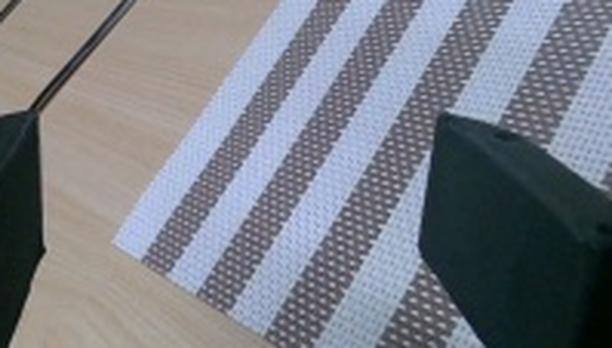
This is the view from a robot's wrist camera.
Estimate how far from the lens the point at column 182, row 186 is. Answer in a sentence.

Seen from the camera, the point at column 182, row 186 lies at a depth of 183 mm.

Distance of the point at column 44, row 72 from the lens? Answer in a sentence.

In this image, the depth of the point at column 44, row 72 is roughly 256 mm.

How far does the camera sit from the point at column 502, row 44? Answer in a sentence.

The distance from the camera to the point at column 502, row 44 is 162 mm.

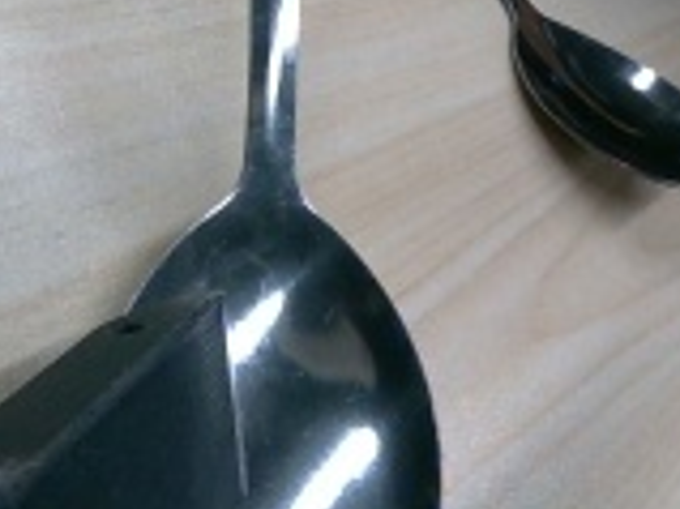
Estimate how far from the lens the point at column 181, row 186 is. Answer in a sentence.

Seen from the camera, the point at column 181, row 186 lies at a depth of 118 mm.

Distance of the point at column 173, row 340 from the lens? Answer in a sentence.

In this image, the depth of the point at column 173, row 340 is roughly 78 mm.

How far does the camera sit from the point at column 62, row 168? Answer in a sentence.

The distance from the camera to the point at column 62, row 168 is 115 mm.

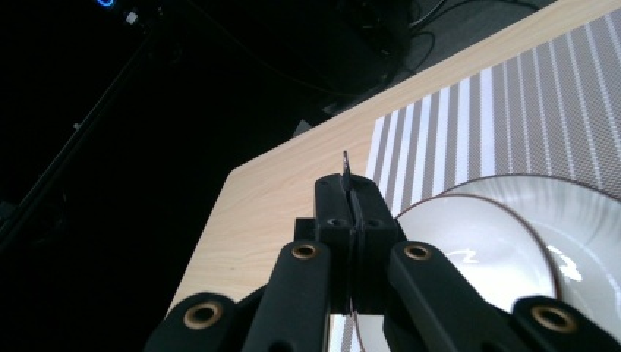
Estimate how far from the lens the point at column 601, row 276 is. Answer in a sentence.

Seen from the camera, the point at column 601, row 276 lies at a depth of 175 mm.

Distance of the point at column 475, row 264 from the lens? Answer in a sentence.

In this image, the depth of the point at column 475, row 264 is roughly 195 mm.

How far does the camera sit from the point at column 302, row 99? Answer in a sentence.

The distance from the camera to the point at column 302, row 99 is 1658 mm.

